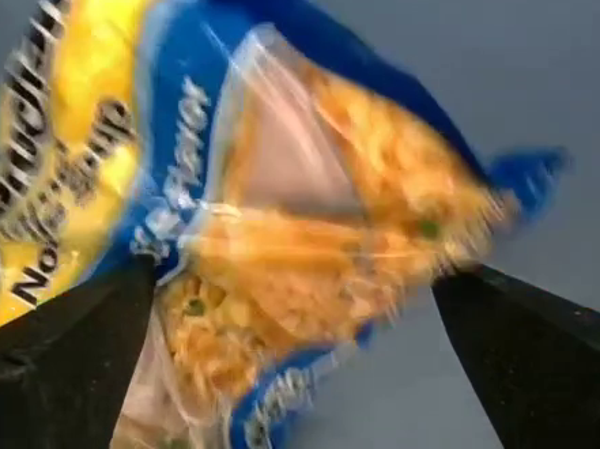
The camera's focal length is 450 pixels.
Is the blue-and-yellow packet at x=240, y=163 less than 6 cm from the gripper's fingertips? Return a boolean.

True

